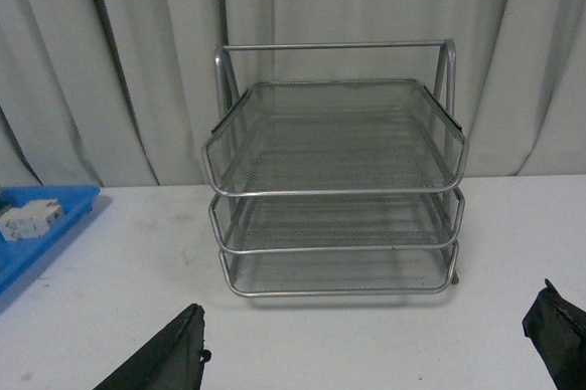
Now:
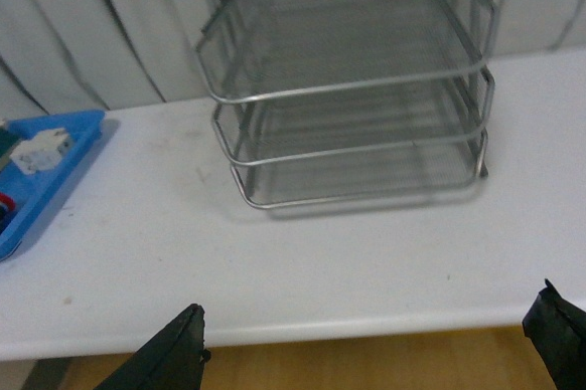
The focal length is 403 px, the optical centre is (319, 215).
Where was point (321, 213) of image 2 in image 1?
[301, 306]
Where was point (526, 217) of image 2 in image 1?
[493, 325]
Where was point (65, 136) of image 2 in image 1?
[57, 207]
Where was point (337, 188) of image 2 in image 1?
[318, 283]
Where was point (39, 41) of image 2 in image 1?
[53, 120]
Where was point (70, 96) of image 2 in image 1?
[69, 171]
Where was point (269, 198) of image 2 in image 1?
[252, 287]
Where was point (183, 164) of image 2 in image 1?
[170, 246]
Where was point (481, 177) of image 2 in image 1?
[452, 283]
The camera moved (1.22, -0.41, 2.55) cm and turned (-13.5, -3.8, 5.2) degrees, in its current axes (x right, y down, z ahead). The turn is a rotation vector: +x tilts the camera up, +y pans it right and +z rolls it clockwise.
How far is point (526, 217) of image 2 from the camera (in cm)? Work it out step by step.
Same point in image 1: (493, 325)
Lens distortion: small
Corrected for the turn = (493, 325) rotated by (13.5, 3.8, -5.2) degrees = (525, 212)
Disparity in y = 212 - 217 = -5 px, too small to triangulate
Estimated depth: about 41.1 cm
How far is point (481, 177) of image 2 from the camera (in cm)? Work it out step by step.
Same point in image 1: (452, 283)
Lens distortion: small
Corrected for the turn = (452, 283) rotated by (13.5, 3.8, -5.2) degrees = (483, 174)
Disparity in y = 174 - 177 = -3 px, too small to triangulate
Estimated depth: about 46.3 cm
